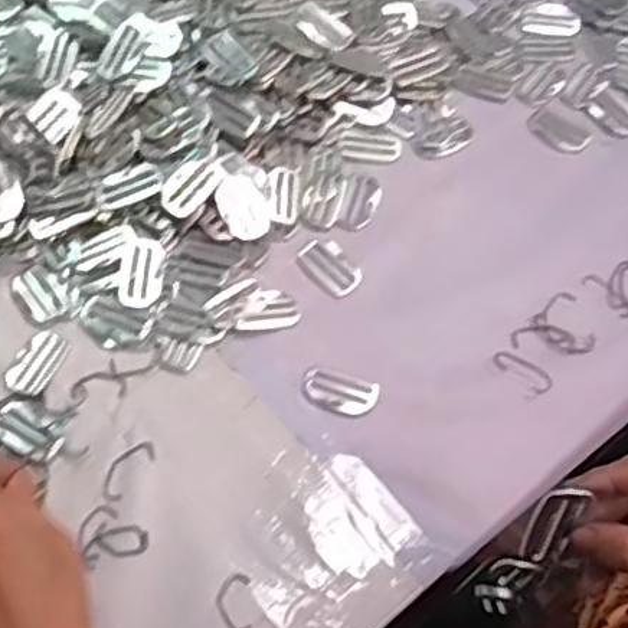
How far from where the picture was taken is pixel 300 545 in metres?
0.511

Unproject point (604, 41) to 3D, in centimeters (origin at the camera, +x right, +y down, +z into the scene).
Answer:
(23.3, -21.8, 70.8)

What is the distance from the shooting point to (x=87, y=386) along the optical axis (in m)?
0.558

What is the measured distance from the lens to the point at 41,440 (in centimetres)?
54.0

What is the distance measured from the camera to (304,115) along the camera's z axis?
2.140 ft

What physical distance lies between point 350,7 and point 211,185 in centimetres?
18.9

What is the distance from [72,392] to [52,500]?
0.236 feet

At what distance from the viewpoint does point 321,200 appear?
627 mm

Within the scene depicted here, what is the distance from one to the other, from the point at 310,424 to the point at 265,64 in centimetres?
26.9

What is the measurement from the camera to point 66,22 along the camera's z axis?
0.672 meters

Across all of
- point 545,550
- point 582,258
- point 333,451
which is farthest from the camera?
point 582,258

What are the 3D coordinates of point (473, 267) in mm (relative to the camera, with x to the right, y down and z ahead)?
(112, -32, 607)

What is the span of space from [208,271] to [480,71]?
27.1 cm

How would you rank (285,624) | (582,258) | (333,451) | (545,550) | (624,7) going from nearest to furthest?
(545,550) → (285,624) → (333,451) → (582,258) → (624,7)

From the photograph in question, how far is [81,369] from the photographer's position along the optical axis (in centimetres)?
56.2

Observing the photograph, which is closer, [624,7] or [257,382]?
[257,382]

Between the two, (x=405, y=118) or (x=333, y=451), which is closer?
(x=333, y=451)

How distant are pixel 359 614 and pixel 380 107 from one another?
1.219 ft

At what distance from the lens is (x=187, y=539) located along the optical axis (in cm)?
50.9

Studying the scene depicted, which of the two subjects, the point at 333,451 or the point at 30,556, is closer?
the point at 30,556

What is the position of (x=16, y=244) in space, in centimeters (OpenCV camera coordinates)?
(-20.2, -4.6, 60.0)

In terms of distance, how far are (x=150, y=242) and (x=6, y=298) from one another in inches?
4.03

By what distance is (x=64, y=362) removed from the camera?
565 mm
